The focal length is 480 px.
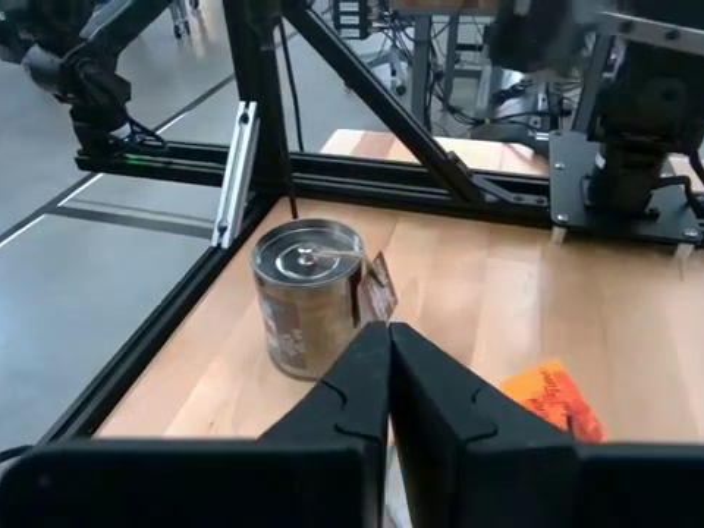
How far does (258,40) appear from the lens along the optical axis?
1.456ft

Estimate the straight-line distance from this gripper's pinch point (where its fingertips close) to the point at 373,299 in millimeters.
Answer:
207

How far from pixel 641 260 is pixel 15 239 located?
7.479 ft

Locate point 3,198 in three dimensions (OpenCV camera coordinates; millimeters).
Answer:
(-1669, -313, 2242)

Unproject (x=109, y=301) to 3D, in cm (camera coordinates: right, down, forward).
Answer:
(-84.3, 13.0, 163.8)

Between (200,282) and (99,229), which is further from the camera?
(99,229)

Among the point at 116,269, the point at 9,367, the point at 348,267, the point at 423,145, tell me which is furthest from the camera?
the point at 116,269

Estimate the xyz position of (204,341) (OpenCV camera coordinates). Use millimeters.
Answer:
(-118, 61, 379)

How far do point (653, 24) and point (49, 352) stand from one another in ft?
5.59

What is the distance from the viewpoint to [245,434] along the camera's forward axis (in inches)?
12.30

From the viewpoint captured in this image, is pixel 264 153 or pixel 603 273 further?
pixel 264 153

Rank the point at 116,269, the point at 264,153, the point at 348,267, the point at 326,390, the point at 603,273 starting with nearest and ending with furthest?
the point at 326,390 → the point at 348,267 → the point at 603,273 → the point at 264,153 → the point at 116,269

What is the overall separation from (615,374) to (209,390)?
0.945 ft

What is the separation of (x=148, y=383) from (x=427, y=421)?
1.070 ft

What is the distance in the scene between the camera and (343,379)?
0.08 meters

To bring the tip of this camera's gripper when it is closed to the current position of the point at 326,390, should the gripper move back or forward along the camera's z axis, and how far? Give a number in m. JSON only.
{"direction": "back", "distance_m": 0.038}

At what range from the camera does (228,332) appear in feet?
1.26

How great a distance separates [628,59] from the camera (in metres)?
0.35

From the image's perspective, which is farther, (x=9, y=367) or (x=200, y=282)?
(x=9, y=367)

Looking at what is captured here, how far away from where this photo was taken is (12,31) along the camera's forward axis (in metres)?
0.47

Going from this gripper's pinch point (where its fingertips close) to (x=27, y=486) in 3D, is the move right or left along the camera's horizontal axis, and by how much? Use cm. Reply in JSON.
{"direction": "left", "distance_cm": 3.3}

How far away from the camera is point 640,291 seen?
15.65 inches

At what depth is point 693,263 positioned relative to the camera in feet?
1.39

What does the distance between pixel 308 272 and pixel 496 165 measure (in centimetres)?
36.6

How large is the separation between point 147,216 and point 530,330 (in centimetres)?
199.6

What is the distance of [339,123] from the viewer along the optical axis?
2670mm

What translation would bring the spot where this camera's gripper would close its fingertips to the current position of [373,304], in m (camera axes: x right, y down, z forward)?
(0.005, 0.009, 0.208)
